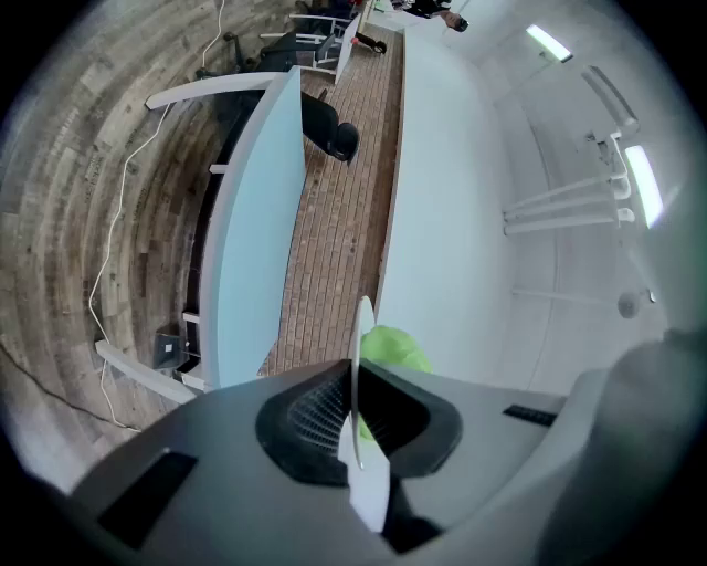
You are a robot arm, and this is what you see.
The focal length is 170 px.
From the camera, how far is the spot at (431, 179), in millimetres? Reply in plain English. From the lens, the spot at (431, 179) is about 1133 mm away.
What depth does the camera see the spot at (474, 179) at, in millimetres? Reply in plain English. Along the camera's viewing axis, the spot at (474, 179) is 1238 mm out.
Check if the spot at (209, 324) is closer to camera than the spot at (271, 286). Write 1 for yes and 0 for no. 1
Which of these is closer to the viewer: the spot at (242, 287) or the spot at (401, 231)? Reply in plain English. Of the spot at (401, 231) and the spot at (242, 287), the one nearer the lens is the spot at (242, 287).
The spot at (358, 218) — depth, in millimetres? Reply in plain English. The spot at (358, 218) has a depth from the camera of 1164 mm.
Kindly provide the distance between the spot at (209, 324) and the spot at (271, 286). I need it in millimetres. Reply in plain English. In the real scene, the spot at (209, 324) and the spot at (271, 286) are separated by 474 mm, point to point.
